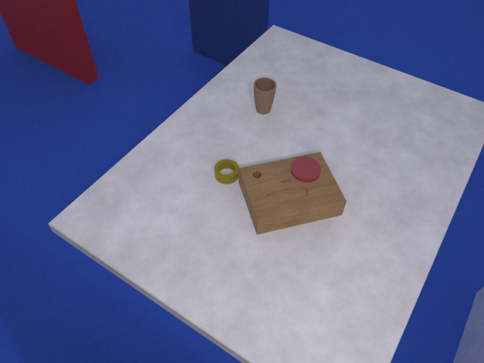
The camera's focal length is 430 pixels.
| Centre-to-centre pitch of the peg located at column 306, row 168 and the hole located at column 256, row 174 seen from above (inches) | 4 |
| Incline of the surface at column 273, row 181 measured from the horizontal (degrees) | 0 |
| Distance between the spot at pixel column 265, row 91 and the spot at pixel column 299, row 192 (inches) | 10 |
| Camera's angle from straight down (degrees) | 39 |
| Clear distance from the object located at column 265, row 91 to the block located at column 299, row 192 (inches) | 6 |
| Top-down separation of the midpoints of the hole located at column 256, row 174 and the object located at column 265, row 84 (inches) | 9 |
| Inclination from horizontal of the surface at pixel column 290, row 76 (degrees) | 0 |
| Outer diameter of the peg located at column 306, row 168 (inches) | 2 |
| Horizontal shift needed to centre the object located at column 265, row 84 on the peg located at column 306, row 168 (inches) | 9 |
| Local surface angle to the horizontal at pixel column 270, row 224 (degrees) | 90 |
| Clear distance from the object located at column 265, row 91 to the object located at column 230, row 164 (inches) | 6 |
